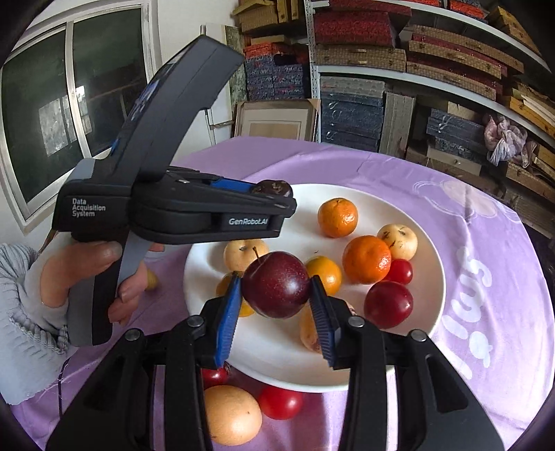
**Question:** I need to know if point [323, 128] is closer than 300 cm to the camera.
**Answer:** Yes

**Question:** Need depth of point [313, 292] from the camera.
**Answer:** 10.5 cm

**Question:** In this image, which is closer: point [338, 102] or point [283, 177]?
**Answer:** Point [283, 177]

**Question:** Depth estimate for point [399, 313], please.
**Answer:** 13.1 cm

